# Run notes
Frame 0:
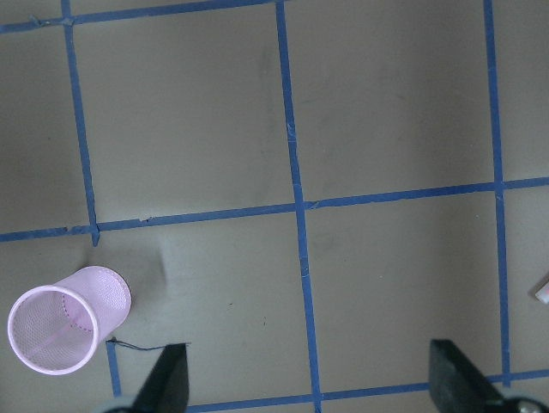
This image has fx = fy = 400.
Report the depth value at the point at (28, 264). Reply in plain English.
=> Approximately 47.6 cm.
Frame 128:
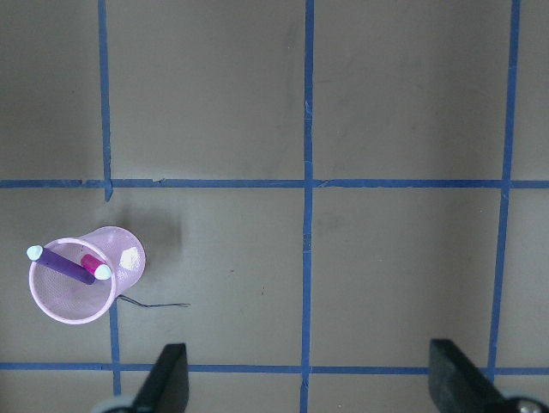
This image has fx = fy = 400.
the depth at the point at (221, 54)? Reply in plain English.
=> Somewhere near 46.6 cm.
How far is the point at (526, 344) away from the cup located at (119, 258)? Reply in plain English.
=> roughly 50.8 cm
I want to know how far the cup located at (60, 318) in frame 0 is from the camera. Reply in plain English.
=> About 45.2 cm from the camera.
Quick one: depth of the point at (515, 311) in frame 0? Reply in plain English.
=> 48.3 cm or so.
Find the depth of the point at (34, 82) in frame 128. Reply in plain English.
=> That's 47.4 cm.
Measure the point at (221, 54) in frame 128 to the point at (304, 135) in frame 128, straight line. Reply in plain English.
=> My estimate is 13.5 cm.
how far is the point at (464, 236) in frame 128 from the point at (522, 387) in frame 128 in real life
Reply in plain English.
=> Just about 21.6 cm.
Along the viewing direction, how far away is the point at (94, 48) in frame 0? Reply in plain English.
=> I'd say 45.3 cm.
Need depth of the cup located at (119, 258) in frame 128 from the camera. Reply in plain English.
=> 44.0 cm, roughly.
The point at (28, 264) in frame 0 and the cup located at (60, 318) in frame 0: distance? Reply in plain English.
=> Roughly 8.2 cm in a straight line.
